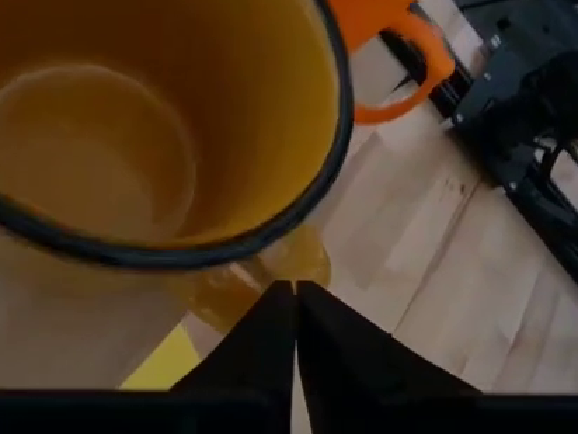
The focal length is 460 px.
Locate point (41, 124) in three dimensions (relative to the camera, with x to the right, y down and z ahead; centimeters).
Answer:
(-9.2, -3.5, 16.3)

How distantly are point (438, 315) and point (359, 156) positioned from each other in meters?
0.180

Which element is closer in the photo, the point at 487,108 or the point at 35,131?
the point at 35,131

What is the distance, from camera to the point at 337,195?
441 millimetres

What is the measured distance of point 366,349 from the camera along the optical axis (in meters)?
0.071

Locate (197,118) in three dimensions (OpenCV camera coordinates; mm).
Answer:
(-36, -38, 174)

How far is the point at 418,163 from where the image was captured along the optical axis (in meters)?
0.521

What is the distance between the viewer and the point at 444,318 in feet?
1.547

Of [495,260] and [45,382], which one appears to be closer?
[45,382]

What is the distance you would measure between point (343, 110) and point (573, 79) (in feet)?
1.491

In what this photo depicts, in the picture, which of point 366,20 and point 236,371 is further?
point 366,20

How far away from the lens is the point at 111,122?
0.173m

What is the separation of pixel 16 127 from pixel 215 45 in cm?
7.9

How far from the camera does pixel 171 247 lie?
0.097m

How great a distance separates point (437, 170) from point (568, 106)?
0.140m

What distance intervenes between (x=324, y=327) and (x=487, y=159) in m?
0.548

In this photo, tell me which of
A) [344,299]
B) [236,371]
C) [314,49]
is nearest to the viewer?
[236,371]

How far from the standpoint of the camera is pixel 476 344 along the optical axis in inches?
19.21

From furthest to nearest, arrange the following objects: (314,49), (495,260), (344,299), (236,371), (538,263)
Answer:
(538,263), (495,260), (344,299), (314,49), (236,371)

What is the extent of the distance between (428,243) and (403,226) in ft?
0.123

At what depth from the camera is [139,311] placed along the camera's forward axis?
169mm

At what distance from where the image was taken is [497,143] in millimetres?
558

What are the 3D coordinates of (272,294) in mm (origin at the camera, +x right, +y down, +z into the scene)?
(-4, 16, 94)
